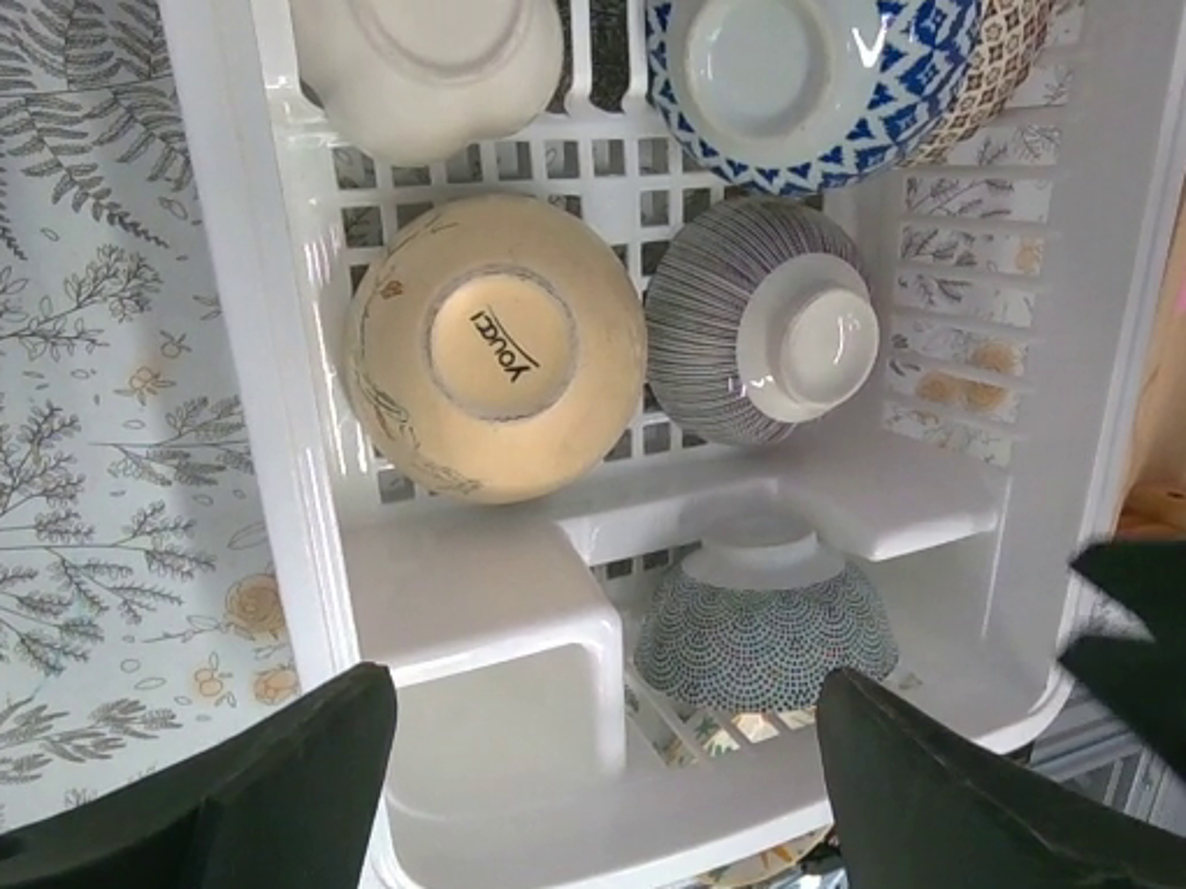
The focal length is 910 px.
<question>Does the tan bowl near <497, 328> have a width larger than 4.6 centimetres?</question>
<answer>Yes</answer>
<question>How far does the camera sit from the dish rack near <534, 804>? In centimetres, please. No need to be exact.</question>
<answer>Depth: 34 centimetres.</answer>
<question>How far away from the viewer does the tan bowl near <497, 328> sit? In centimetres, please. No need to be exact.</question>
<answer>It's 28 centimetres away.</answer>
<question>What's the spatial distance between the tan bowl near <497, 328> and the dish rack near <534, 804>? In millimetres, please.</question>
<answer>roughly 172 millimetres</answer>
